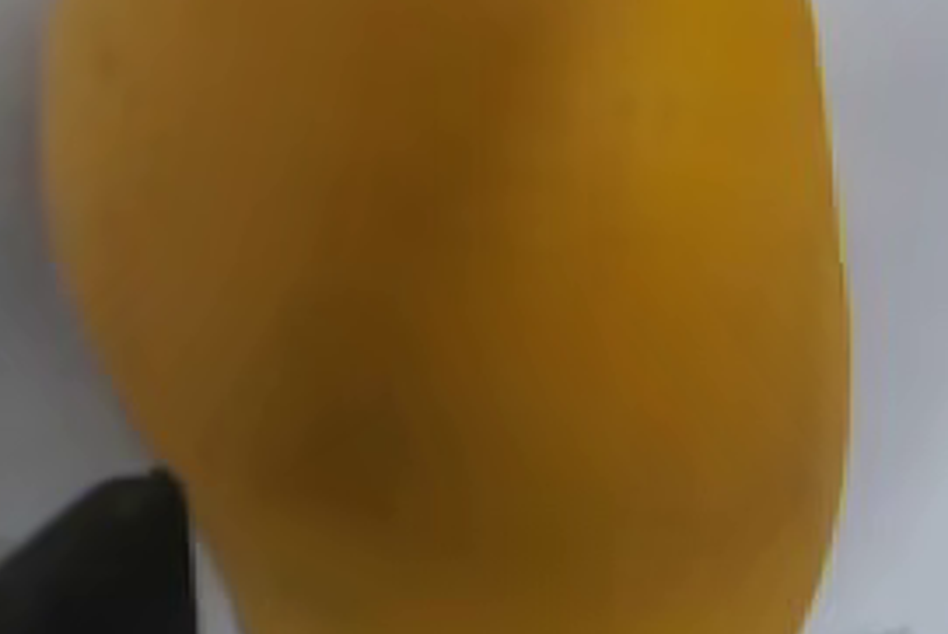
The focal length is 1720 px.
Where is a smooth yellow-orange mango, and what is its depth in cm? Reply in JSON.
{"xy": [442, 169], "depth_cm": 12.3}
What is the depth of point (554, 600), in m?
0.138
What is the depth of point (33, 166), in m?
0.167
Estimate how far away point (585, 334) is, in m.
0.130
